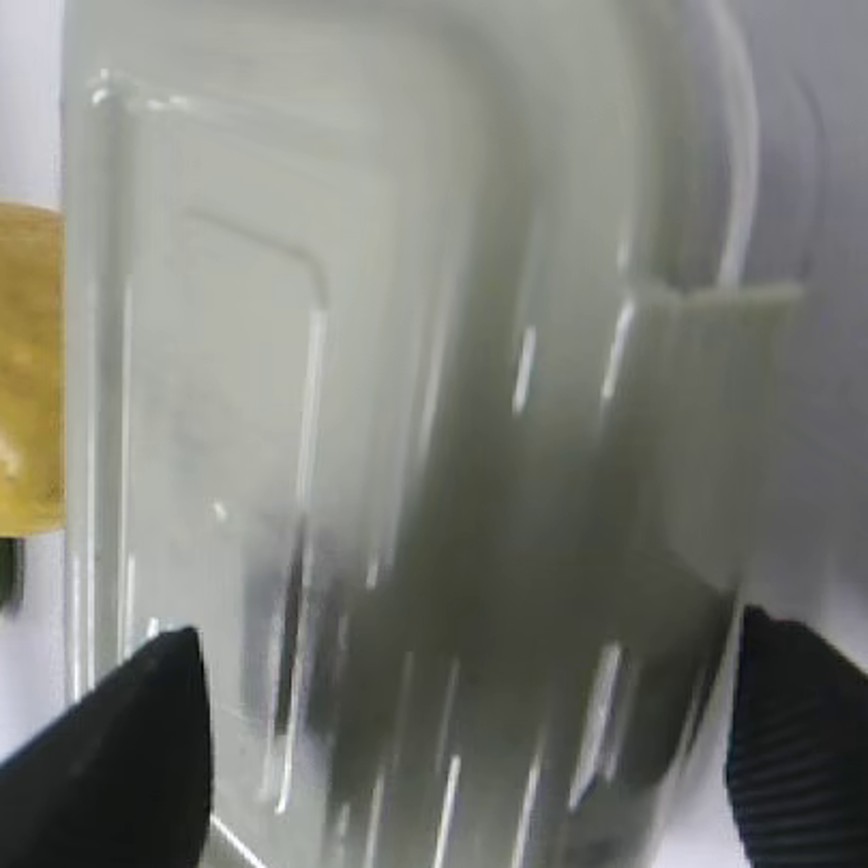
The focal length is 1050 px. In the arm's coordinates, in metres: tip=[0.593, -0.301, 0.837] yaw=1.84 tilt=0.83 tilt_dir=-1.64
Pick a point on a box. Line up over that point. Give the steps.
Box: at (371, 472)
Spot straight below the gripper: (472, 696)
Gap right in the image: about -0.001 m
Gap up in the image: about 0.028 m
Image right, in the arm's axes = (cos(yaw), sin(yaw)) = (cos(1.84), sin(1.84)) = (-0.266, 0.964)
Image up, in the arm's axes = (-sin(yaw), cos(yaw)) = (-0.964, -0.266)
Move = gap right * image right + gap up * image up = -0.001 * (-0.266, 0.964) + 0.028 * (-0.964, -0.266) = (-0.027, -0.008) m
Goal = tip + move = (0.593, -0.301) + (-0.027, -0.008) = (0.566, -0.309) m
Length of the move = sqrt((-0.027)^2 + (-0.008)^2) = 0.028 m
Lined up before moving (within 0.02 m)? 0.028 >= 0.02, so no
